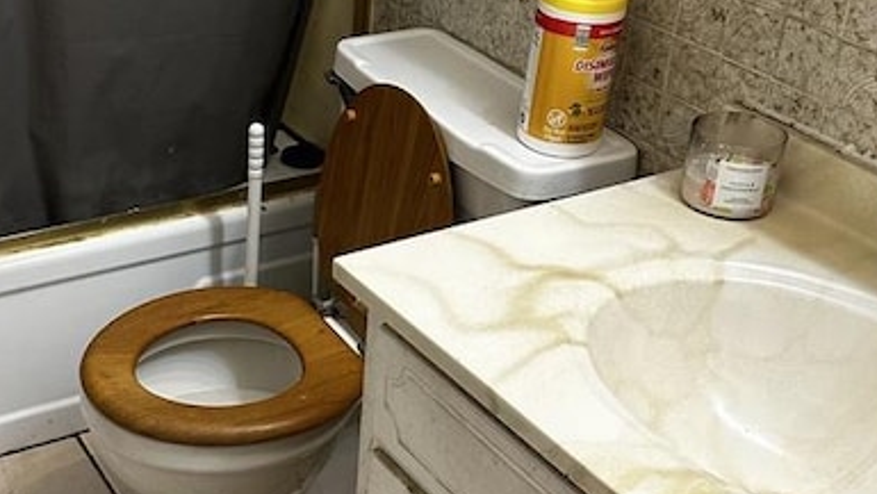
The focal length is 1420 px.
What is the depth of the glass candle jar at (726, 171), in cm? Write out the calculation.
Opposite edges: (743, 108), (718, 219)
Real span: about 12.4 cm
Span in pixels = sqrt((743 - 718)^2 + (219 - 108)^2) = 114 px
Distance from the camera = focal length * real span / span in pixels = 1420 * 12.4 / 114 = 154.5 cm
